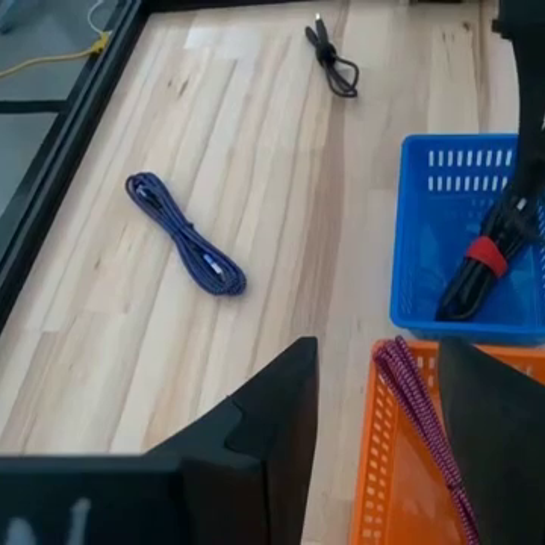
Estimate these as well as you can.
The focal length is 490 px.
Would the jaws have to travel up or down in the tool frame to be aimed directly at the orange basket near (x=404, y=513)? down
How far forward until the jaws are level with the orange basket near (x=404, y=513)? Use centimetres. 13.1
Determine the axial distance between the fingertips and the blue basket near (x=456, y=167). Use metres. 0.288
